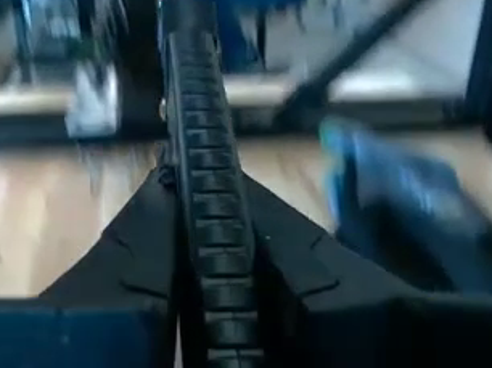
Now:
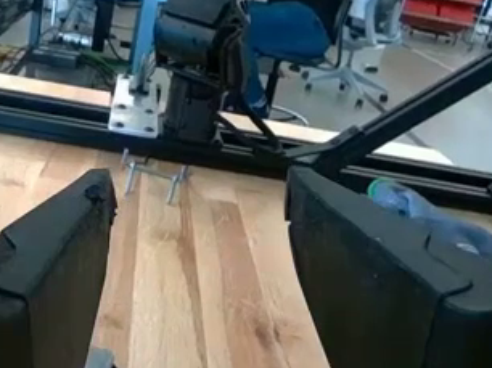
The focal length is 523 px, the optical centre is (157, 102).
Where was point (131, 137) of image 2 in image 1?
[89, 137]
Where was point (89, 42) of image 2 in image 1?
[76, 32]
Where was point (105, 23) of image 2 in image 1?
[88, 11]
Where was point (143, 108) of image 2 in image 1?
[100, 106]
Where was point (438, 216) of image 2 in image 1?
[384, 153]
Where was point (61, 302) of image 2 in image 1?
on the gripper
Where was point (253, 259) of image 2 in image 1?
hidden
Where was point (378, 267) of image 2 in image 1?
on the gripper
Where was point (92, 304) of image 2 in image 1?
on the gripper
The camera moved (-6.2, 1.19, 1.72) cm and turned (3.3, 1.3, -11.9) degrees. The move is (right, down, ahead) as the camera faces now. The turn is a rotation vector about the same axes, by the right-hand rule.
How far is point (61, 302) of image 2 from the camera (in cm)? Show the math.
In image 1: it moves with the camera, so can't triangulate
Depth by eye ≈ 7.0 cm
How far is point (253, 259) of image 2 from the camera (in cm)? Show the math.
In image 1: hidden, so can't triangulate
Depth by eye ≈ 38.6 cm
